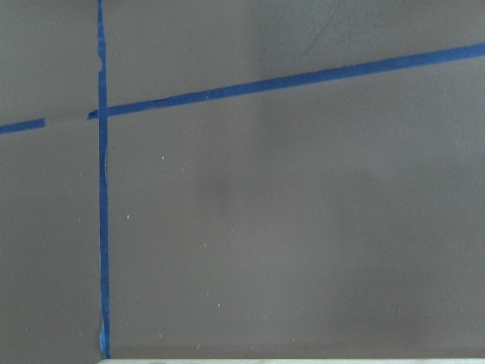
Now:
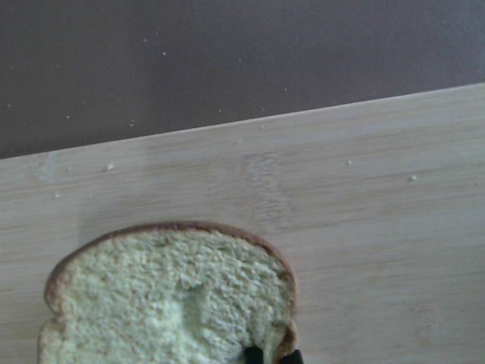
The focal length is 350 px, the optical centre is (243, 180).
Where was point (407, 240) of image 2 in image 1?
out of view
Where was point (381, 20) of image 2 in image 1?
[355, 304]
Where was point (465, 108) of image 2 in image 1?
out of view
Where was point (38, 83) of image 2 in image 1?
[140, 312]
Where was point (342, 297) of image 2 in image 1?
out of view
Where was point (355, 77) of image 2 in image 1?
[336, 341]
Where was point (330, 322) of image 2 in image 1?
out of view
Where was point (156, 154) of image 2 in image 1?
out of view
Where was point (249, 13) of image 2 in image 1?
[270, 287]
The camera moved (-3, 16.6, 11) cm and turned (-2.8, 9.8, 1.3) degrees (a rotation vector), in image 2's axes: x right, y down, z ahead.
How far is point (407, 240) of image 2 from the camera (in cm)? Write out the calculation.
Match in image 1: out of view, so can't triangulate
Depth by eye ≈ 16.6 cm
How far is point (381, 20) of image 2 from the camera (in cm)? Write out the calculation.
Match in image 1: (355, 304)
Lens distortion: small
With the camera's turn undone = (355, 304) rotated by (2.8, -9.8, -1.3) degrees = (293, 279)
Disparity in y = 279 − 20 = 259 px
Pixels from centre = 279 − 180 = 99 px
Depth = (focal length × move down − pixels from centre × move ahead) / disparity = (350 × 16.6 − 99 × 11) / 259 = (5810 − 1089) / 259 = 4721 / 259 = 18.2 cm
